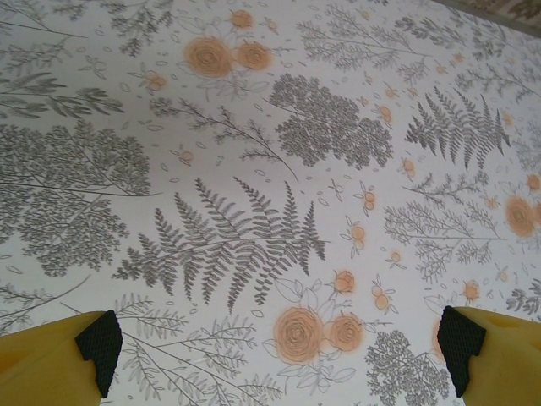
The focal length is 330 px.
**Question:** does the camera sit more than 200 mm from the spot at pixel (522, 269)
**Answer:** yes

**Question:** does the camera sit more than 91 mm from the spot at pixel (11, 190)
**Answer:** yes

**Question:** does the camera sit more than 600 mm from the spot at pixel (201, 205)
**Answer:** no

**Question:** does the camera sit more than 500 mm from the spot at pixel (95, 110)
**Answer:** no

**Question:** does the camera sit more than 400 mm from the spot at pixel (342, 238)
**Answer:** no

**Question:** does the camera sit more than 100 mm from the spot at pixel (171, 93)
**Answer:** yes

